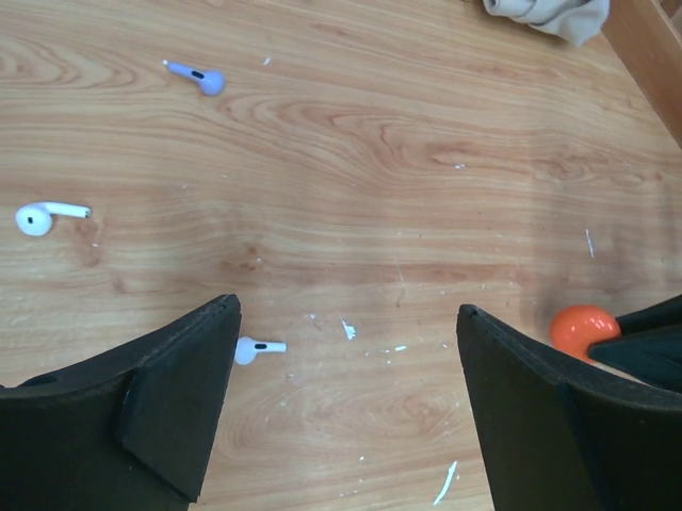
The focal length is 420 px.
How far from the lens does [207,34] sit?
0.27m

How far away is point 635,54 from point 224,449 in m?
0.51

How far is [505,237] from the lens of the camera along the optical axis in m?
0.35

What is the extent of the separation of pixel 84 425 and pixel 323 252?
22.1 centimetres

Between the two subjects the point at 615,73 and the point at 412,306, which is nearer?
the point at 412,306

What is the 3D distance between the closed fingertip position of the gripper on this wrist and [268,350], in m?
0.12

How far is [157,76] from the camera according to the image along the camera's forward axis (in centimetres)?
25.2

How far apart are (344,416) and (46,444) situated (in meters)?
0.24

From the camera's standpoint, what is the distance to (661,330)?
11.13 inches

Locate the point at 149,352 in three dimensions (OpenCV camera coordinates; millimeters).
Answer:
(-44, 21, 93)

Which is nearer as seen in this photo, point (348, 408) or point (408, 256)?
point (348, 408)

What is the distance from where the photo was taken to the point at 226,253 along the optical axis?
0.849 ft

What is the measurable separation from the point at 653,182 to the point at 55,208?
20.56 inches

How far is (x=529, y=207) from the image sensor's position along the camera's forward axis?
1.178ft

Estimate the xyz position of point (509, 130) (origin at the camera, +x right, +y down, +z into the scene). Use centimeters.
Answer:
(14.0, -11.1, 35.8)

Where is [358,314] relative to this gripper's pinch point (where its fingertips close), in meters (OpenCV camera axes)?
(0.008, 0.020, 0.140)

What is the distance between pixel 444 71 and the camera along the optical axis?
1.104 feet

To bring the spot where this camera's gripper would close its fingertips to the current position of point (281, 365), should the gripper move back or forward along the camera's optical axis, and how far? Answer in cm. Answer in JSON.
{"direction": "forward", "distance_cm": 11.6}

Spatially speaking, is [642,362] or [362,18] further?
[362,18]

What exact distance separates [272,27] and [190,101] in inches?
3.18

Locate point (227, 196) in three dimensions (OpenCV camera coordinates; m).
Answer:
(-0.076, -0.040, 0.262)

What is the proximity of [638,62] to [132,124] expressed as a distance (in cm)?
47.3

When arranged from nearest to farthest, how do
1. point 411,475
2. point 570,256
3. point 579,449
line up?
point 579,449 < point 411,475 < point 570,256

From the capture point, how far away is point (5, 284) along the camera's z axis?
8.44 inches

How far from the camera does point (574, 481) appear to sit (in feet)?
0.23

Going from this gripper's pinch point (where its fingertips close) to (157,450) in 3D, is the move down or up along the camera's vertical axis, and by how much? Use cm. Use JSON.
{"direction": "down", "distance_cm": 2.3}

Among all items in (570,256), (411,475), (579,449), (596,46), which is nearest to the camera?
(579,449)
